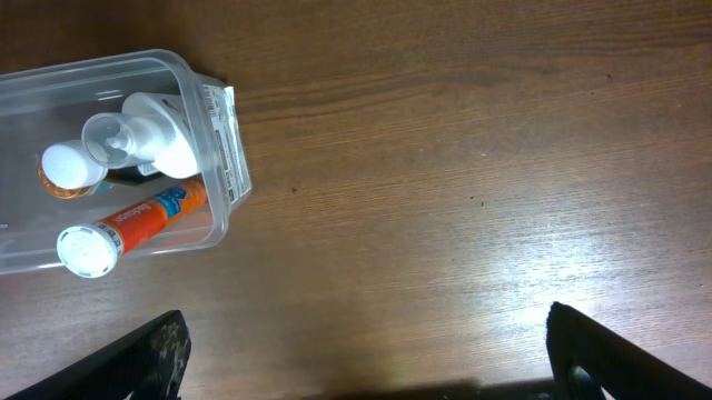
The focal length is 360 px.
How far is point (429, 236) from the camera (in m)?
0.345
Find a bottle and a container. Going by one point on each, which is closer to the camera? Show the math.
Bottle: pixel (137, 137), depth: about 20.5 cm
Container: pixel (97, 92), depth: about 32.7 cm
Comparison: 20.5 < 32.7
Closer to the camera: bottle
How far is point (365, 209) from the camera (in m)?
0.342
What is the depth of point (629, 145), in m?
0.313
